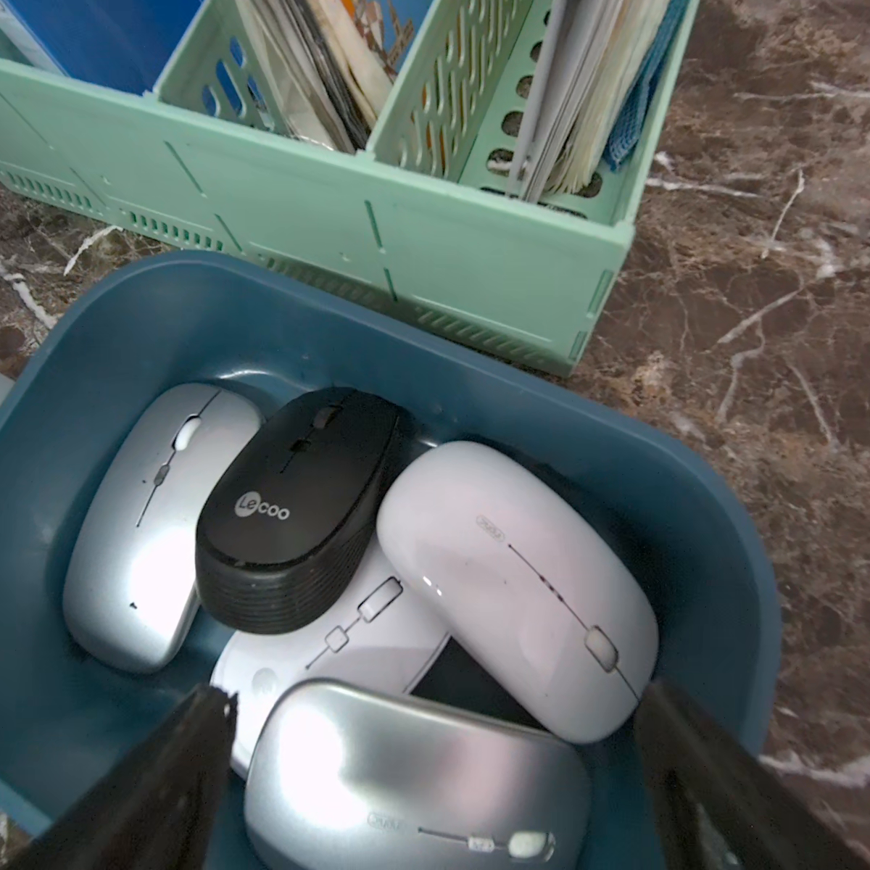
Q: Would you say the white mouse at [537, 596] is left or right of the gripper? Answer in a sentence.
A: Relative to the gripper, the white mouse at [537, 596] is on the right.
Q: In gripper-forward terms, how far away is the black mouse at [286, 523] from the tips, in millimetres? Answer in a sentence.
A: Depth-wise, along the approach, the black mouse at [286, 523] lies in front of the fingers by 68 mm.
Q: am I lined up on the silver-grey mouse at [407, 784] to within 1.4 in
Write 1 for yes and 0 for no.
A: 0
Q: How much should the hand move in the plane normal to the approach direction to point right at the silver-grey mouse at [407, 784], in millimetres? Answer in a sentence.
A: The sideways and vertical offset from the gripper's axis to the silver-grey mouse at [407, 784] is 7 mm left and 65 mm down.
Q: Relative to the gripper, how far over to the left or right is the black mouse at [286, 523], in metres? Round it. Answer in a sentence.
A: The lateral move that lines the hand up with the black mouse at [286, 523] is 0.05 m left.
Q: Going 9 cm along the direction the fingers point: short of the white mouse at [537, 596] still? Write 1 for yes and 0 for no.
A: 0
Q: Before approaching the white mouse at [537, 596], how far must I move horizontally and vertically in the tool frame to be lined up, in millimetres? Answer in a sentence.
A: Aligning the claw with the white mouse at [537, 596] in the gripper frame takes 34 mm right and 26 mm down.
